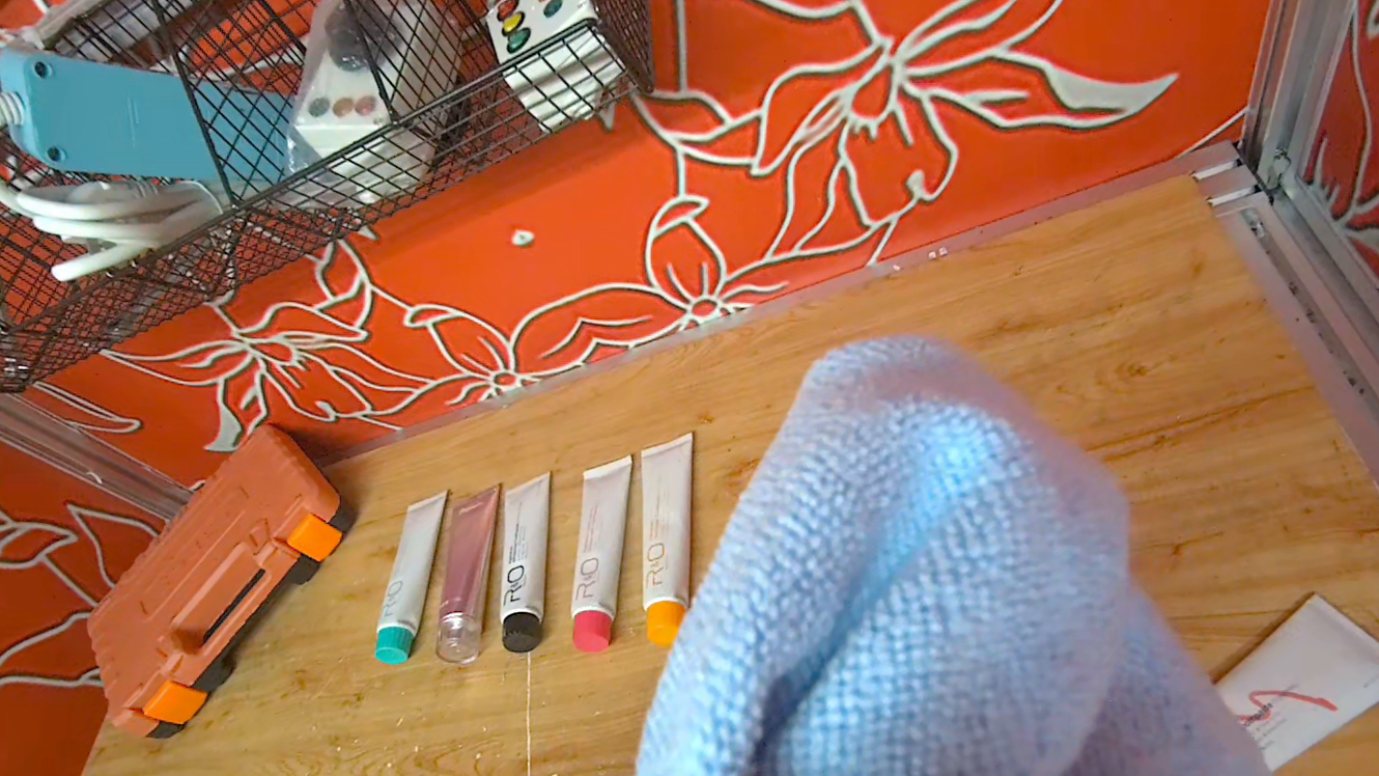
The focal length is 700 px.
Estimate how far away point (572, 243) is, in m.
0.614
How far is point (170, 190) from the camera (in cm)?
39.5
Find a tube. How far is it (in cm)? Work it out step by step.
Position in the image: (608, 480)
Edges: (588, 651), (608, 462)
Size in pixels = sqrt((608 - 588)**2 + (651 - 462)**2) = 190 px
True size ~ 16.3 cm
Depth = focal length * true size / size in pixels = 700 * 16.3 / 190 = 60.1 cm
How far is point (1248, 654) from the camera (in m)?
0.368
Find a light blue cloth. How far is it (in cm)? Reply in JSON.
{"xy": [905, 610], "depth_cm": 8.7}
